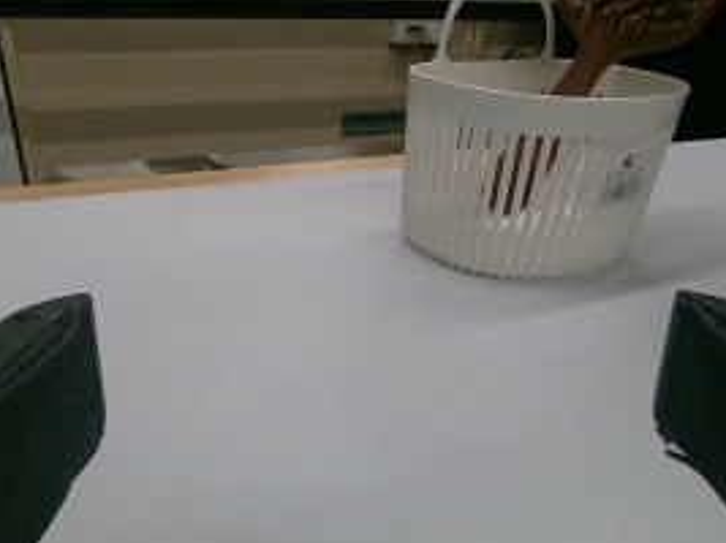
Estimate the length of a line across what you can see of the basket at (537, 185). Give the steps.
Physical span: about 14.0 cm
Edges: (408, 86), (652, 178)
Apparent span = sqrt((652 - 408)^2 + (178 - 86)^2) = 261 px
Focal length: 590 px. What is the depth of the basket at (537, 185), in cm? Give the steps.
Distance = focal length * physical span / apparent span = 590 * 14.0 / 261 = 31.6 cm
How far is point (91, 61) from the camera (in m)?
1.297
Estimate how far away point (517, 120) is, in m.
0.282
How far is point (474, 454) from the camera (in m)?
0.210
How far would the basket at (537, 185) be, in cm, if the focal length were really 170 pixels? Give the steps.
Distance = focal length * physical span / apparent span = 170 * 14.0 / 261 = 9.1 cm
